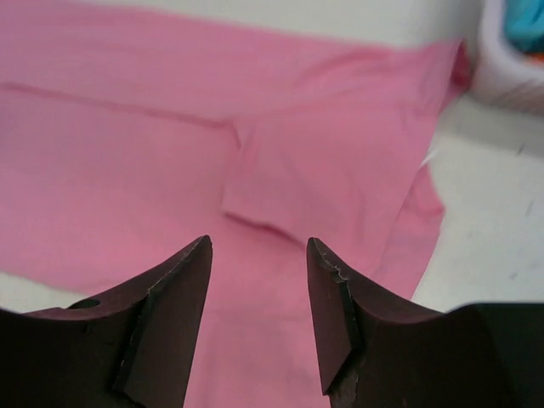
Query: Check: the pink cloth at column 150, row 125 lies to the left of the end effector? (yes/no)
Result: Yes
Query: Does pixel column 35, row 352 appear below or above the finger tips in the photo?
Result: Below
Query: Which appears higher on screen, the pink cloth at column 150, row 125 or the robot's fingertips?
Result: The pink cloth at column 150, row 125
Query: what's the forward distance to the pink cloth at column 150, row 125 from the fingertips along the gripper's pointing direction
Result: Roughly 21.4 cm
